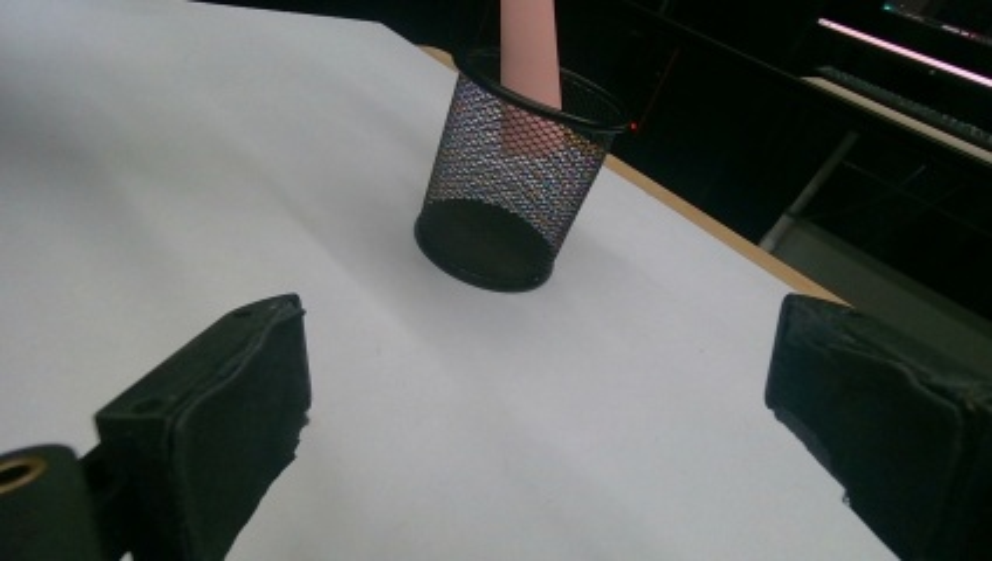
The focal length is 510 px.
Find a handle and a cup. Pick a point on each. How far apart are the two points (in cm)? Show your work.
Handle: at (527, 45), depth ≈ 23.7 cm
Cup: at (508, 195), depth ≈ 23.6 cm
Difference across the image ≈ 7.1 cm
Depth difference = 23.7 - 23.6 = 0.1 cm
Straight-line distance = √(difference across the image² + depth difference²) = √(7.1² + 0.1²) = 7.1 cm
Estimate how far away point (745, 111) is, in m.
1.574
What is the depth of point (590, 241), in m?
0.345
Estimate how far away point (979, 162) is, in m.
0.843
